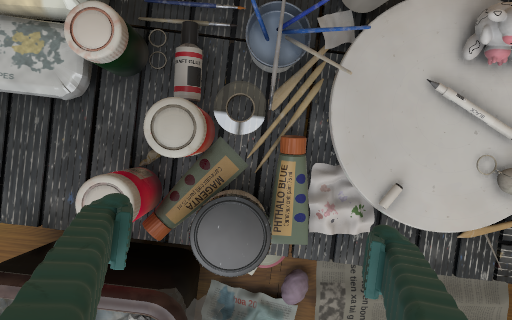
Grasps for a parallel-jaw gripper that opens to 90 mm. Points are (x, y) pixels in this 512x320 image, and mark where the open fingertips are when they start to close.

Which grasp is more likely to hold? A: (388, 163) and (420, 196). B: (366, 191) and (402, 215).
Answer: B

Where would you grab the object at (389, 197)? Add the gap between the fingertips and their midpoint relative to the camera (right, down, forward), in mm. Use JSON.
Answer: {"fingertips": [[379, 186], [401, 203]], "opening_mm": 34, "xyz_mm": [163, 42, 488]}

